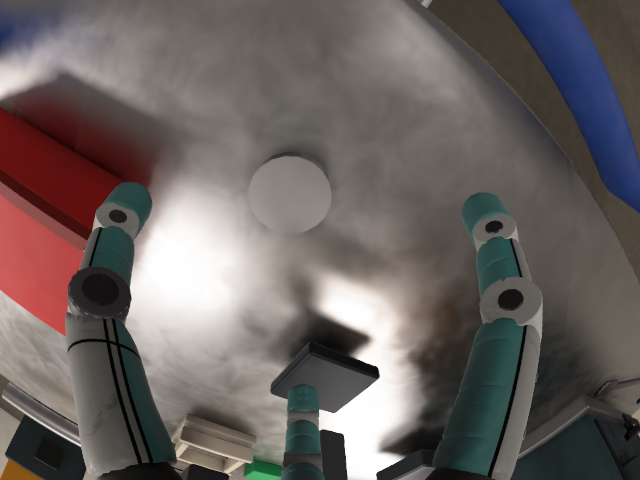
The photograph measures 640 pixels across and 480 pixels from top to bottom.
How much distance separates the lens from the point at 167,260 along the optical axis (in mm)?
310

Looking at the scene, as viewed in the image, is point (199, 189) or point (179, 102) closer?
point (179, 102)

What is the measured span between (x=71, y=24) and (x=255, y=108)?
210 millimetres

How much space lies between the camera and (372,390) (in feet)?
1.40

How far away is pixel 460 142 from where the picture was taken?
25.8 centimetres

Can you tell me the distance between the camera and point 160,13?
0.638ft

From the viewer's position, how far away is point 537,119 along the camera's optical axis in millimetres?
244

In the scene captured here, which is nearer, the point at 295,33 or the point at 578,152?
the point at 295,33

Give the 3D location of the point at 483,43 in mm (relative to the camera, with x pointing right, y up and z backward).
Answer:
(591, 710, -897)

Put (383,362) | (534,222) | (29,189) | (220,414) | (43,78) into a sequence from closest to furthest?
1. (29,189)
2. (43,78)
3. (534,222)
4. (383,362)
5. (220,414)

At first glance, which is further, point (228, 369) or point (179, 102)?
point (228, 369)

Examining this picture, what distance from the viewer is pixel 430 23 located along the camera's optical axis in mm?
207

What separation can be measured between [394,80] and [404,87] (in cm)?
1.0

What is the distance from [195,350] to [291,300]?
0.16 meters

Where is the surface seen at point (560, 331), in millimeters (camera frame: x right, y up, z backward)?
(384, -146, -395)

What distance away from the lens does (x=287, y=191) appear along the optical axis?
0.26m

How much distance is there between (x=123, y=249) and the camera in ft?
0.23

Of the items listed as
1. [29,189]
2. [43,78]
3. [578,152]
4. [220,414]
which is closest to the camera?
[29,189]

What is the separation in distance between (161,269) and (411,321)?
290mm

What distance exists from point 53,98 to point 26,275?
0.573 feet

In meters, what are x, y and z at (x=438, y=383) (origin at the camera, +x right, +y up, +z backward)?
(0.180, -0.218, -0.429)

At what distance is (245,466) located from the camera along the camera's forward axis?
1.889 feet

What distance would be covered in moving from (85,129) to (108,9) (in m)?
0.12
